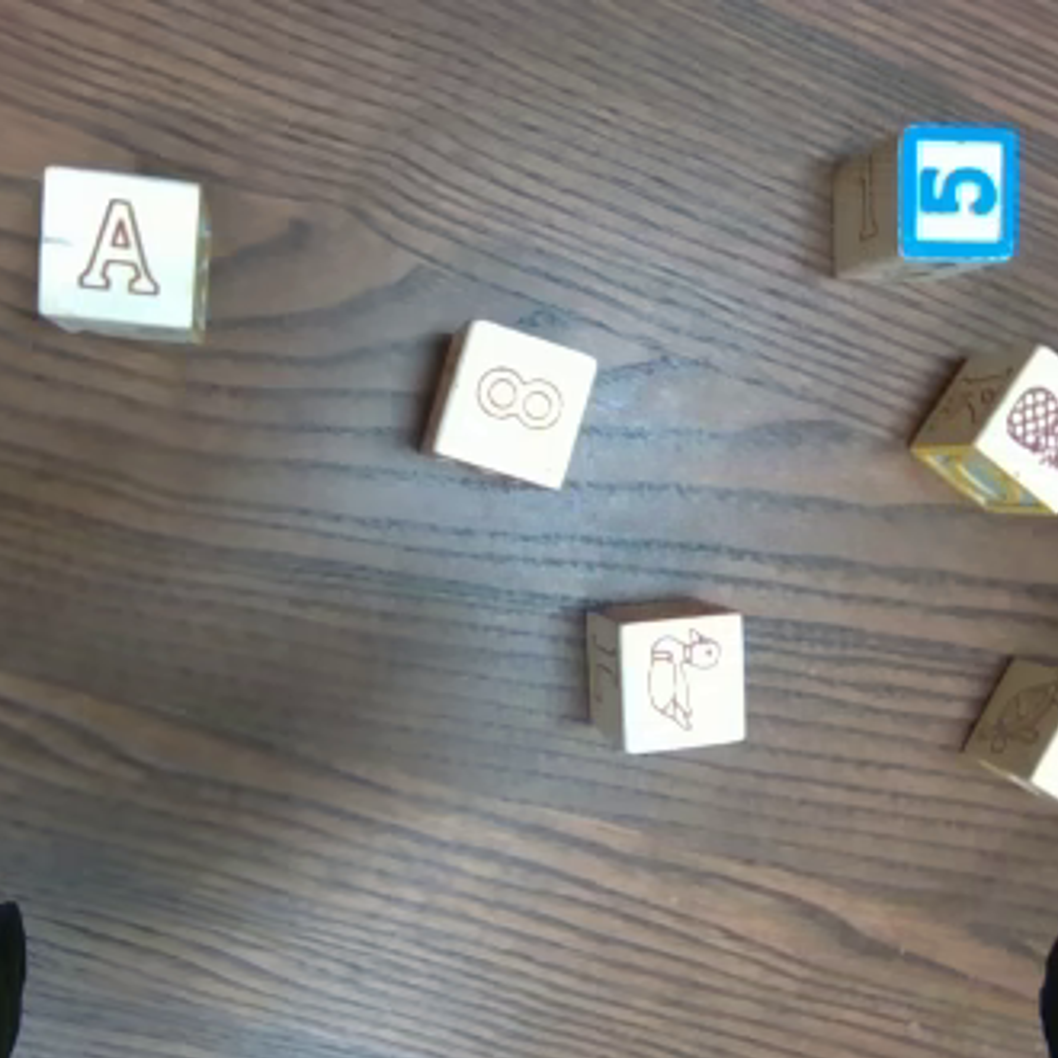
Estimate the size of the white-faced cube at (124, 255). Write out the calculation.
Real span ≈ 3.2 cm
Edges: (43, 248), (205, 262)
Span in pixels = √((205 - 43)² + (262 - 248)²) = 163 px
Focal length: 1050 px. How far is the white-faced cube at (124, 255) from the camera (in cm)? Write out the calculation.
Distance from the camera = focal length × real span / span in pixels = 1050 × 3.2 / 163 = 20.6 cm
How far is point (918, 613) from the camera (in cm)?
28.3
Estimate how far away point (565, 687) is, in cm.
26.6
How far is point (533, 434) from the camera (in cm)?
22.7
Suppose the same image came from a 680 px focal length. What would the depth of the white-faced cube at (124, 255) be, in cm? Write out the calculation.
Distance from the camera = focal length × real span / span in pixels = 680 × 3.2 / 163 = 13.3 cm
